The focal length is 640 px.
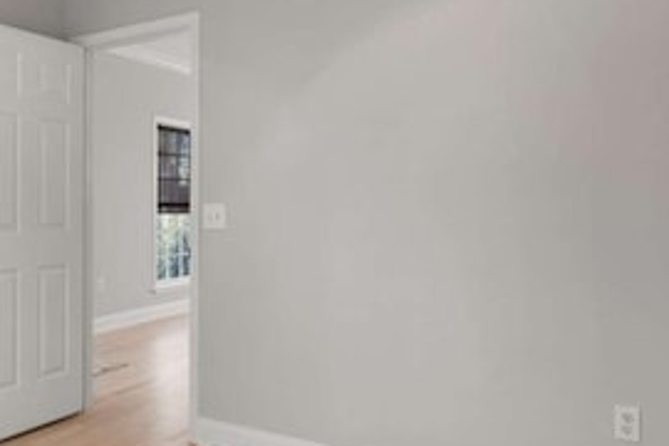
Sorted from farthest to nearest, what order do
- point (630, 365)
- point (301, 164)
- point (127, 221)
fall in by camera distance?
point (127, 221)
point (301, 164)
point (630, 365)

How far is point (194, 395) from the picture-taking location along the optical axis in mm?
3127

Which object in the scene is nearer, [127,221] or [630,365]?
[630,365]

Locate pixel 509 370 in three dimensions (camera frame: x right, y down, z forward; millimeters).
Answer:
(602, 538, 2599)

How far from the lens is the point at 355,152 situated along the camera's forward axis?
9.20ft

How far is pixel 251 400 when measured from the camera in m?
3.03

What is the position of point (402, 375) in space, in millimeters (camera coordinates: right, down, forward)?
(239, 613, 2758)

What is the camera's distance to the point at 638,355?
244 centimetres

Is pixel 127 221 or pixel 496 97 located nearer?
pixel 496 97

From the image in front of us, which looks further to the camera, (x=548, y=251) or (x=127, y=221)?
(x=127, y=221)

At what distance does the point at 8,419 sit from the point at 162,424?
2.61 ft

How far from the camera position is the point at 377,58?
2757 millimetres

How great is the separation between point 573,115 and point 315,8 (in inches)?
44.4

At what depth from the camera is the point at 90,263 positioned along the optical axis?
3.50 meters

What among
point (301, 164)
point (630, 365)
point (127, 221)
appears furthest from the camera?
point (127, 221)

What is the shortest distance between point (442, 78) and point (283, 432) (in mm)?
1680

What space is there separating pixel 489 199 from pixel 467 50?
579mm

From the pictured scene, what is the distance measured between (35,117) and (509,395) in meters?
2.50

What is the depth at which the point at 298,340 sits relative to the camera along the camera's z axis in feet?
9.60

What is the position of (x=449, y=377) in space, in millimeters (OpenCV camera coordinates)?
(407, 596, 2683)

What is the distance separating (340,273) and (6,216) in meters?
1.66

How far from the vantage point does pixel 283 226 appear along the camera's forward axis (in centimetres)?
294

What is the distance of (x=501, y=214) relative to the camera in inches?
102
